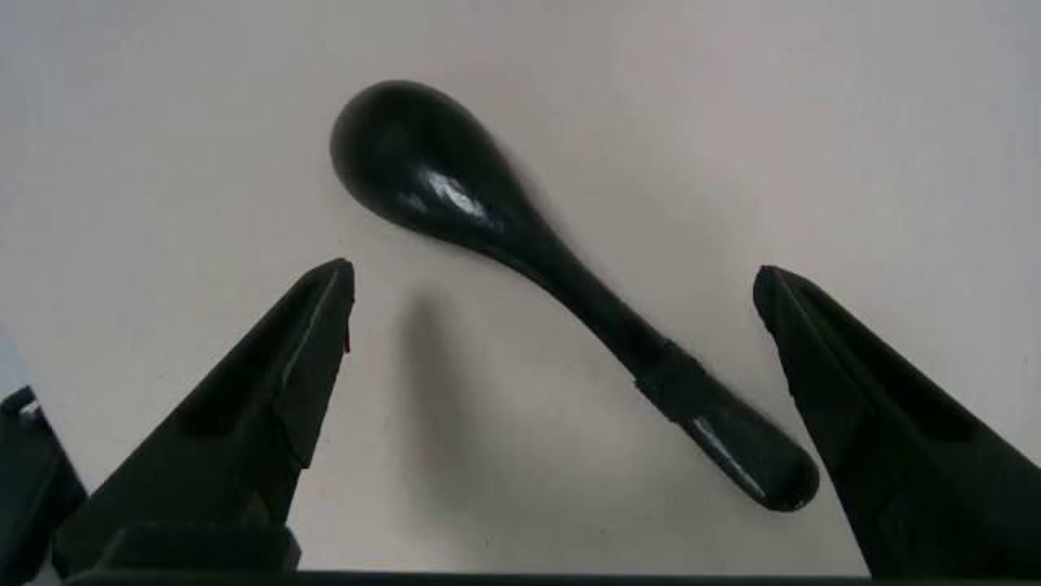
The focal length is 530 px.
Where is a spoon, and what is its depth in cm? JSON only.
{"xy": [539, 269], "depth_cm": 14.1}
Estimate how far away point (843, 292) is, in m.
0.15
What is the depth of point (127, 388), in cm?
14.2
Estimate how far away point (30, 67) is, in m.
0.15
